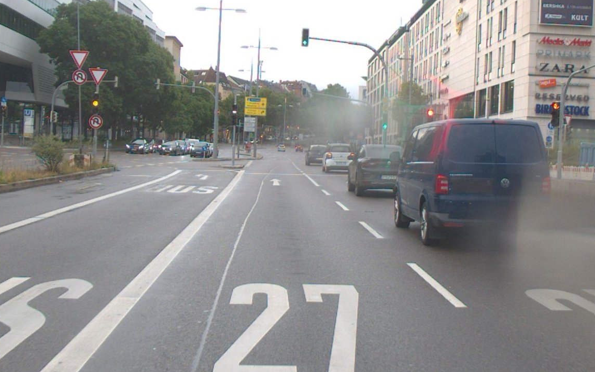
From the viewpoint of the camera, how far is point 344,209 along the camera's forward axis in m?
20.9

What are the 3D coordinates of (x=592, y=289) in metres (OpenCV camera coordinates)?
(3.26, 1.09, 9.35)

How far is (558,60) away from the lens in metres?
67.4

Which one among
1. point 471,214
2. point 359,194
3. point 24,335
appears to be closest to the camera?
point 24,335

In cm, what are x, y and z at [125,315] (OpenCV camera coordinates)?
(-154, 110, 751)

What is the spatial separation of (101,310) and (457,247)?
22.7 feet

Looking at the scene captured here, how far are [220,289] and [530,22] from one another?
2470 inches

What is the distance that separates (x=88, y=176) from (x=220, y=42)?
39869mm

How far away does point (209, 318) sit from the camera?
7.47 metres

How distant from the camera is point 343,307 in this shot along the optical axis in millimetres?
8102

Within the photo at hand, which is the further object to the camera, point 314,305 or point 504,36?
point 504,36

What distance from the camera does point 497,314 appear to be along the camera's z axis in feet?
26.1

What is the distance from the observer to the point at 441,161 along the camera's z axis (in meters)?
12.8

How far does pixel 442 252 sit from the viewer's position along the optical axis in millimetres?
12538

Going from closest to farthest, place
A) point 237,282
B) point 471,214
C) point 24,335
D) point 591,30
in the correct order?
1. point 24,335
2. point 237,282
3. point 471,214
4. point 591,30

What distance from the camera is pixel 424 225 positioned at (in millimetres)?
13512

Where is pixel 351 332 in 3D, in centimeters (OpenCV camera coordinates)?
(45, 117, 707)

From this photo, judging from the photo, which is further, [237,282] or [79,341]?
[237,282]

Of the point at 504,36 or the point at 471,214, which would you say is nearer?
the point at 471,214

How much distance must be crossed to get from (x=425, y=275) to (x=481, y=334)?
10.1 feet

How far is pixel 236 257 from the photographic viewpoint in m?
11.2

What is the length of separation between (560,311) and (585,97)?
207 ft

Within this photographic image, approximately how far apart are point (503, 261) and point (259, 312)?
5243 millimetres
